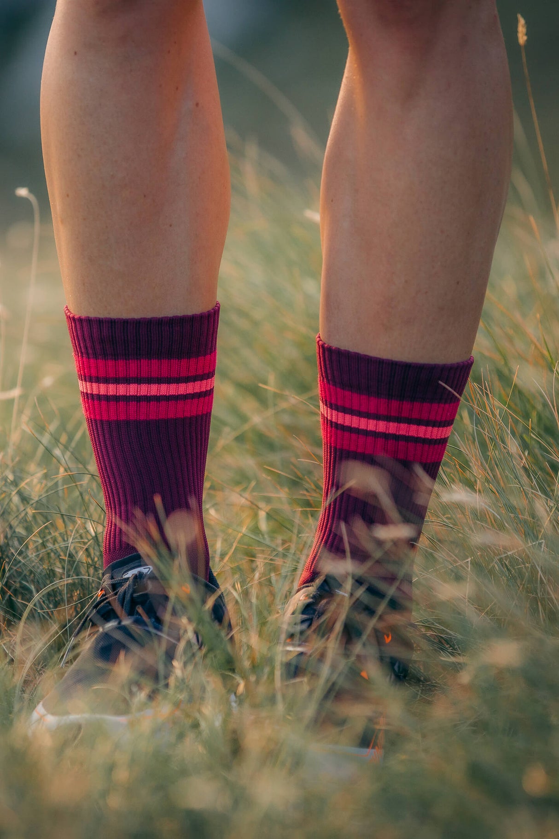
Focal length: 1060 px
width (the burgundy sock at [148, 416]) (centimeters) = 8
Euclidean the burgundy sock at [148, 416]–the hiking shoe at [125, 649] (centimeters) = 15
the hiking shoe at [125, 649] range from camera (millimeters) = 623
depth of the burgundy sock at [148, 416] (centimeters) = 67
